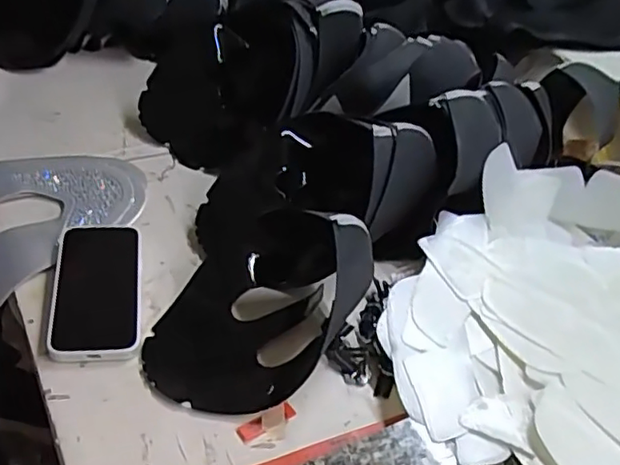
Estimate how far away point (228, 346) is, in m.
0.496
